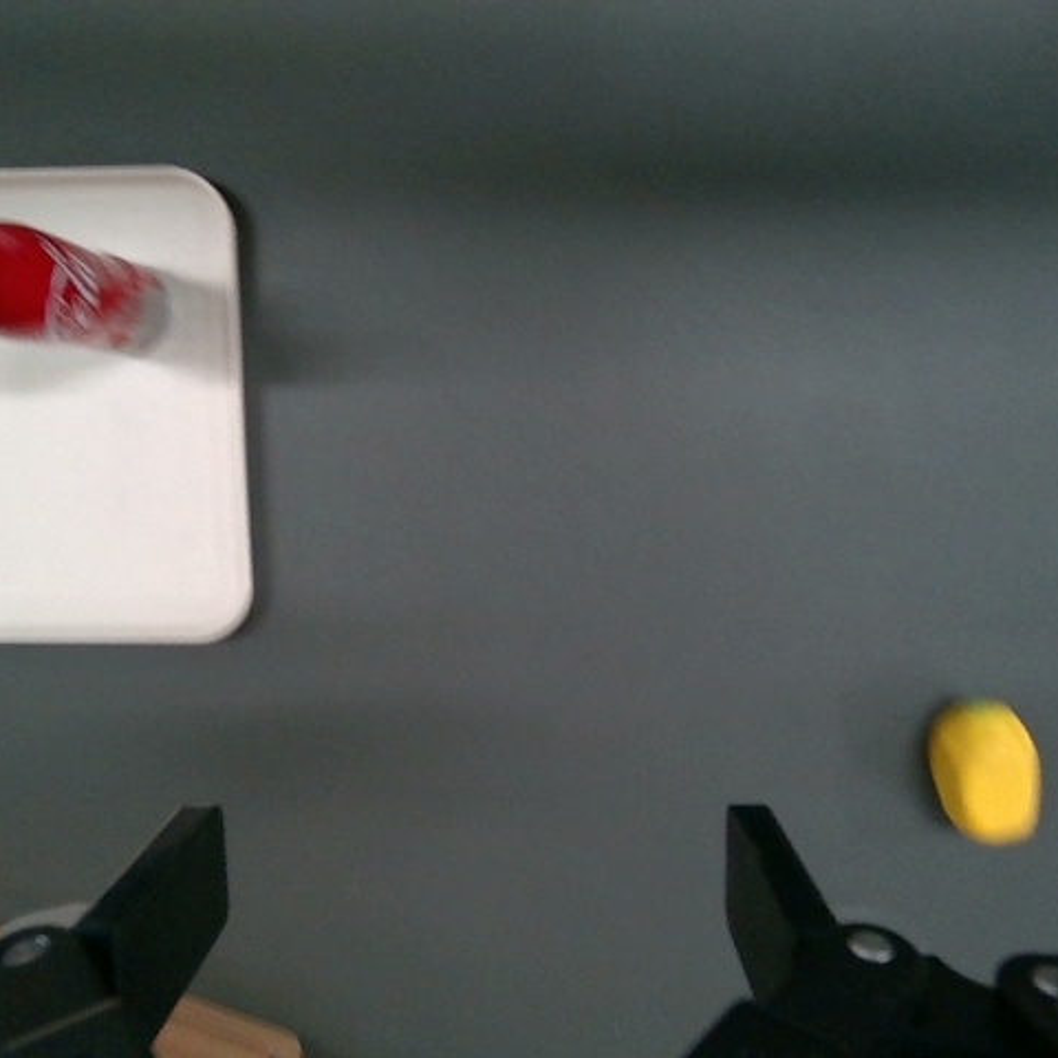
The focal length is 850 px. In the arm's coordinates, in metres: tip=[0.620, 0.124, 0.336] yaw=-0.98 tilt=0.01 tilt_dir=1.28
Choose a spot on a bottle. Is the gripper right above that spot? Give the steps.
Bottle: at (7, 276)
Going straight down, the gripper lands at: (511, 551)
Offset right in the image ≈ -0.203 m
Offset up in the image ≈ 0.139 m
Image right, in the arm's axes = (cos(yaw), sin(yaw)) = (cos(-0.98), sin(-0.98)) = (0.557, -0.830)
Image up, in the arm's axes = (-sin(yaw), cos(yaw)) = (0.830, 0.557)
Move = offset right · image right + offset up · image up = -0.203 · (0.557, -0.830) + 0.139 · (0.830, 0.557) = (0.002, 0.246) m
New position = tip + move = (0.620, 0.124) + (0.002, 0.246) = (0.622, 0.370) m
Length of the move = √(0.002² + 0.246²) = 0.246 m
Lined up (within 0.02 m)? 0.246 ≥ 0.02, so no
